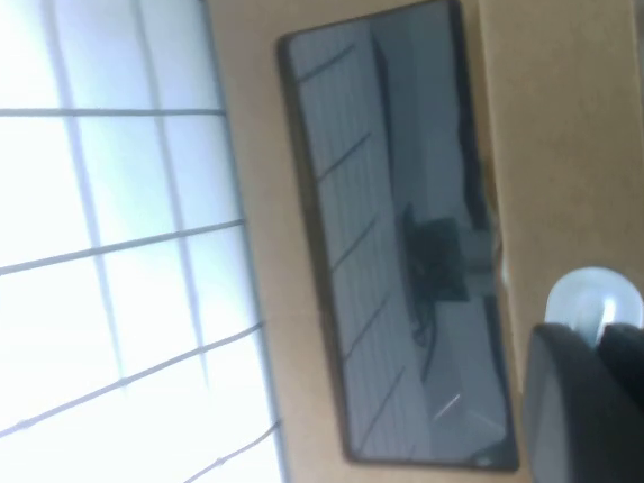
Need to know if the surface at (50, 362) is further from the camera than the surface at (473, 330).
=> No.
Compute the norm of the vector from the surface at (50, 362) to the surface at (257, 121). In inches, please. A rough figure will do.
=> 5 inches.
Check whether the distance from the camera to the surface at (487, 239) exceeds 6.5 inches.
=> Yes.
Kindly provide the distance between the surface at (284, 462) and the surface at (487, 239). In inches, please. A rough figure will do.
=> 6 inches.
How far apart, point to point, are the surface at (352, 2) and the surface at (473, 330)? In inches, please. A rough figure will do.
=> 5 inches.
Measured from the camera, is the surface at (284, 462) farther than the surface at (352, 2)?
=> Yes.
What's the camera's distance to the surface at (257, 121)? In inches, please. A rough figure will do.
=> 11 inches.
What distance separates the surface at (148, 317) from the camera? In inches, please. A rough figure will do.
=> 10 inches.
